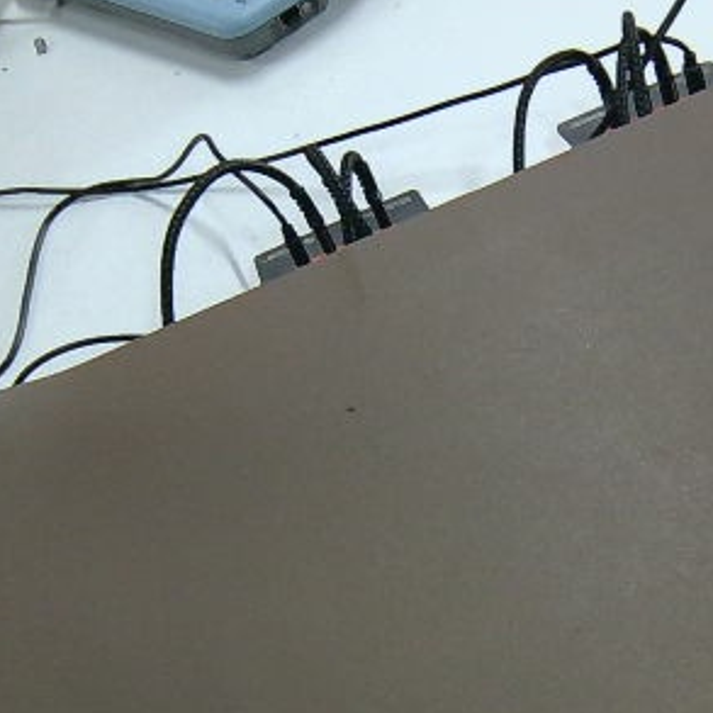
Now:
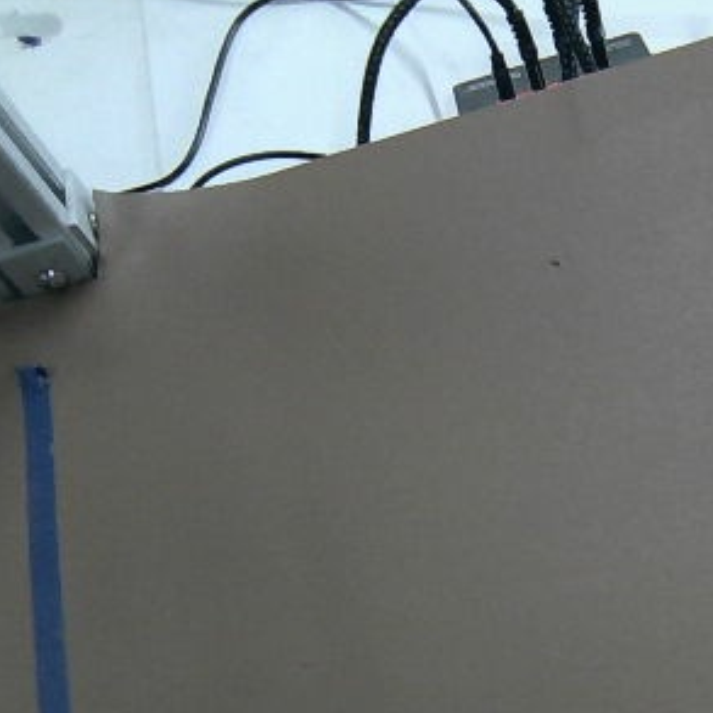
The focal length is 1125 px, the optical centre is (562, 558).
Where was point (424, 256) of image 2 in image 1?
[231, 419]
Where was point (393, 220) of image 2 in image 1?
[198, 390]
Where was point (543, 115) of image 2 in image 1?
[327, 280]
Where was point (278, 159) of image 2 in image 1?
[96, 344]
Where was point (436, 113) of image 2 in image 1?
[242, 283]
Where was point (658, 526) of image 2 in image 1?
[468, 631]
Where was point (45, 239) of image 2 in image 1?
out of view
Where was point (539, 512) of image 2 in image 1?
[359, 635]
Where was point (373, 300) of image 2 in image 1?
[188, 465]
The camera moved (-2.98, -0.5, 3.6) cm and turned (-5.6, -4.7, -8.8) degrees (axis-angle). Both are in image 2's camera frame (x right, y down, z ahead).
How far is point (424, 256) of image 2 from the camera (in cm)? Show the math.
Same point in image 1: (231, 419)
Lens distortion: small
Corrected for the turn = (231, 419) rotated by (5.6, 4.7, 8.8) degrees = (357, 268)
Parallax in x = 357 − 424 = -67 px
Pixels from centre = 357 − 562 = -205 px
Depth = (focal length × move right − pixels from centre × move ahead) / parallax = (1125 × (-2.98) − (-205) × 3.6) / (-67) = (-3352.5 − (-738)) / (-67) = -2614.5 / (-67) = 39.0 cm
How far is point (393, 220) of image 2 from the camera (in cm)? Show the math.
Same point in image 1: (198, 390)
Lens distortion: small
Corrected for the turn = (198, 390) rotated by (5.6, 4.7, 8.8) degrees = (329, 234)
Parallax in x = 329 − 393 = -64 px
Pixels from centre = 329 − 562 = -233 px
Depth = (focal length × move right − pixels from centre × move ahead) / parallax = (1125 × (-2.98) − (-233) × 3.6) / (-64) = (-3352.5 − (-838.8)) / (-64) = -2513.7 / (-64) = 39.3 cm
